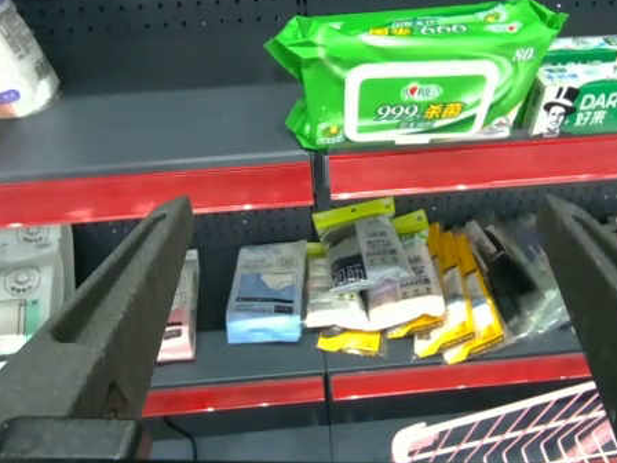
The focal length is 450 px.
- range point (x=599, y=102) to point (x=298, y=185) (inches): 10.2
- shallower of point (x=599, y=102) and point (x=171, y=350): point (x=599, y=102)
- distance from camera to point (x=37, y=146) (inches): 16.3
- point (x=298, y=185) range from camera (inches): 15.4
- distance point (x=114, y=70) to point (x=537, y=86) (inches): 17.5
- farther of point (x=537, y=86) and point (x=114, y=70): point (x=114, y=70)
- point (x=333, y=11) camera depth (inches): 23.3
